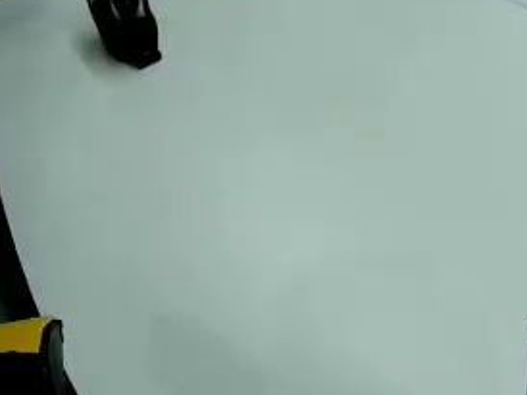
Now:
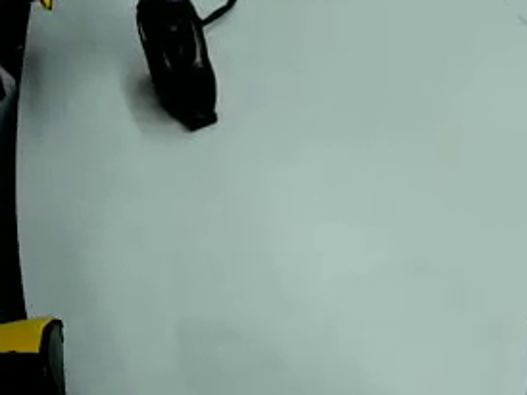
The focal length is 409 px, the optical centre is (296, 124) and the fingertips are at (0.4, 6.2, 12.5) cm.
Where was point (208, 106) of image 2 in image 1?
[153, 45]
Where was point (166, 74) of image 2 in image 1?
[113, 23]
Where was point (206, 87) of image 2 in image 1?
[150, 30]
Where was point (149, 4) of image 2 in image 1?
out of view
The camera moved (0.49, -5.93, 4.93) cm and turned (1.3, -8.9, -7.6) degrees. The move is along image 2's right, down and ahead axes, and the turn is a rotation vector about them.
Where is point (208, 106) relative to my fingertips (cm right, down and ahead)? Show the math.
Same point in image 1: (153, 45)
Lens distortion: too large to triangulate
Estimated depth: about 30.7 cm
Right of the camera = (x - centre x) * depth / focal length = (208 - 296) * 30.7 / 409 = -6.6 cm
Down from the camera = (y - centre y) * depth / focal length = (106 - 124) * 30.7 / 409 = -1.4 cm
Offset = (right, down, depth) - fingertips = (-6.6, -1.4, 30.7) - (0.4, 6.2, 12.5) = (-7.0, -7.6, 18.2) cm
Between the fingers? no
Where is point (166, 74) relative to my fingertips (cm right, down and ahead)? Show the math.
Same point in image 1: (113, 23)
Lens distortion: too large to triangulate
Estimated depth: about 29.6 cm
Right of the camera: about -9.8 cm
Down from the camera: about -3.8 cm
Offset = (right, down, depth) - fingertips = (-9.8, -3.8, 29.6) - (0.4, 6.2, 12.5) = (-10.2, -10.0, 17.1) cm
Between the fingers? no
